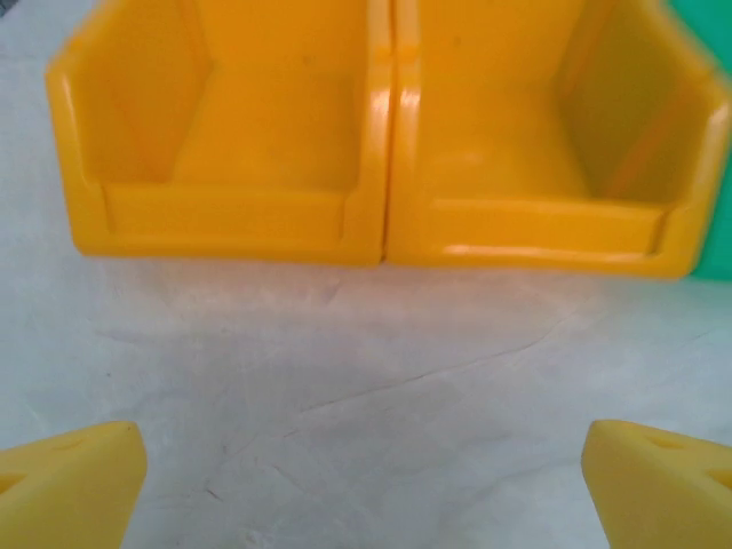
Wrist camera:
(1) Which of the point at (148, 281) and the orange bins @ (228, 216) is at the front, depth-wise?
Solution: I'd say the orange bins @ (228, 216).
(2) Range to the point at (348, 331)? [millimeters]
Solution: The depth is 189mm.
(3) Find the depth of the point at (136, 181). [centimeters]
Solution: The camera is 19.9cm from the point at (136, 181).
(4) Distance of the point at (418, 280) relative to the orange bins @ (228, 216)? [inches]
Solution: About 3.4in, straight-line.
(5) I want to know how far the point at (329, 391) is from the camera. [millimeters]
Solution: The depth is 173mm.
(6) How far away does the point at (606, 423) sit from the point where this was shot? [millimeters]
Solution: Depth: 86mm.
